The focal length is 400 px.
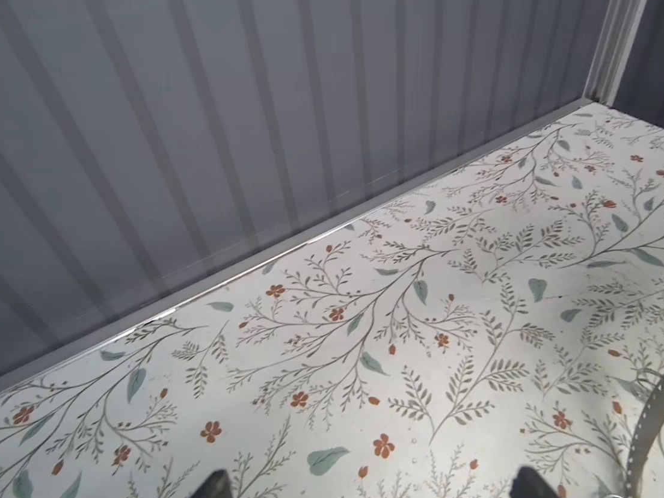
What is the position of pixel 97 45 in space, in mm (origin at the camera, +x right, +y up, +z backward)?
(-181, 149, -341)

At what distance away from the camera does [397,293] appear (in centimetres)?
41.7

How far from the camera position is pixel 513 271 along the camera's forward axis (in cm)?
41.5

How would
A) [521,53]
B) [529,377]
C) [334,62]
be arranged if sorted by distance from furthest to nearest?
[521,53], [334,62], [529,377]

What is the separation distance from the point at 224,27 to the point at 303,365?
0.292m

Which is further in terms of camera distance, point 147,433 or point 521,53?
point 521,53

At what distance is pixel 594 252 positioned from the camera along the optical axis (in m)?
0.419

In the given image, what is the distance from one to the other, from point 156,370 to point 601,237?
48.5 centimetres

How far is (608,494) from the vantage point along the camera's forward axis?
26.3 cm

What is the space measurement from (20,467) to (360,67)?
46.8 centimetres

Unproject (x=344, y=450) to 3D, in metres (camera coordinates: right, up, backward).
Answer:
(0.012, -0.148, -0.315)

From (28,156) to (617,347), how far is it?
52.4 centimetres

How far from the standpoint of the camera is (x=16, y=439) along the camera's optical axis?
36.4 cm

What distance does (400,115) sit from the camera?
52.3cm

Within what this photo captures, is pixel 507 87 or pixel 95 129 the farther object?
pixel 507 87

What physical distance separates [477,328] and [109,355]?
1.171ft

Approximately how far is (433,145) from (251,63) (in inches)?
11.34

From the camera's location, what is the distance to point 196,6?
1.175ft

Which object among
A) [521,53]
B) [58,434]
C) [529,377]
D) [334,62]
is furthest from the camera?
[521,53]

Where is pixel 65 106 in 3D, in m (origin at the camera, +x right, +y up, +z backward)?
(-0.212, 0.106, -0.352)

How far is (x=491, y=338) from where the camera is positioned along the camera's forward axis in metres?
0.363

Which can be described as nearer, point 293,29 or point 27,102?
point 27,102

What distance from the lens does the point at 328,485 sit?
0.299 meters
